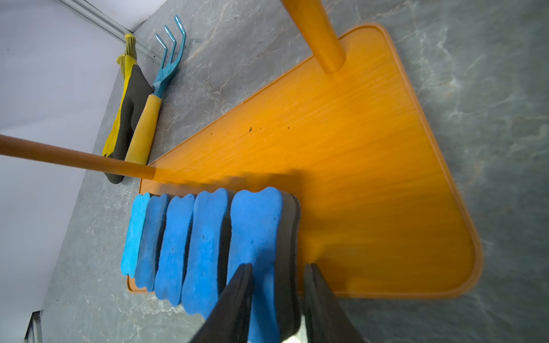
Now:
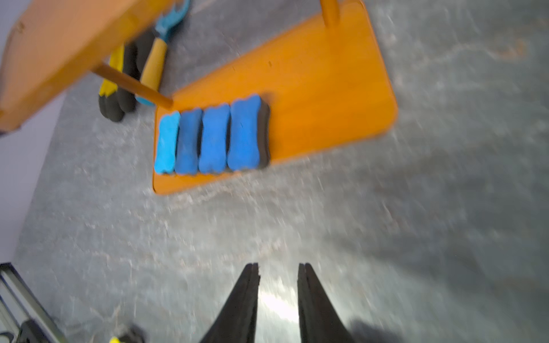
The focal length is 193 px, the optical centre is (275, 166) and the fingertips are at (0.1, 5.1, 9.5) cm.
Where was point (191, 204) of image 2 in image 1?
[162, 312]
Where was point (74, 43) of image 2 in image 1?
out of view
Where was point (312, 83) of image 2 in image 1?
[308, 164]
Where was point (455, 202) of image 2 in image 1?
out of view
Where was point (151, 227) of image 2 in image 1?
[125, 328]
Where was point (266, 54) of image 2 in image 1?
[246, 114]
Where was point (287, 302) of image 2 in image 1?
out of view
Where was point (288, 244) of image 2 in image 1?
out of view
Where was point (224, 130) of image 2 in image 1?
[184, 239]
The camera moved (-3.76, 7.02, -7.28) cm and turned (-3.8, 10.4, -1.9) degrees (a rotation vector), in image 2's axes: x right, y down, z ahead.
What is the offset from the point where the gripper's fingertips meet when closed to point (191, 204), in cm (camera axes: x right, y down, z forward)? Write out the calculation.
Match in image 1: (162, 312)
Lens distortion: small
With the camera's turn undone = (162, 312) rotated by (3.8, -10.4, 1.9) degrees = (111, 306)
Parallax in y = 306 - 204 = 102 px
Pixels from centre = 306 - 166 = 140 px
Depth = (focal length * move down - pixels from centre * move ahead) / parallax = (193 * 7.02 - 140 * (-7.28)) / 102 = (1354.86 - (-1019.2)) / 102 = 2374.06 / 102 = 23.3 cm
Right of the camera ~ -10.1 cm
Down from the camera ~ 4.3 cm
Offset = (right, down, depth) - fingertips = (-10.1, 4.3, 23.3) - (0.1, 5.1, 9.5) = (-10.2, -0.8, 13.8) cm
Between the fingers? no
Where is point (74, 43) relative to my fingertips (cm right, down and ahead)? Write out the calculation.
Match in image 1: out of view, so can't triangulate
Depth by eye ~ 10.1 cm
Right of the camera ~ -10.6 cm
Down from the camera ~ -6.0 cm
Offset = (right, down, depth) - fingertips = (-10.6, -6.0, 10.1) - (0.1, 5.1, 9.5) = (-10.7, -11.1, 0.6) cm
Between the fingers? no
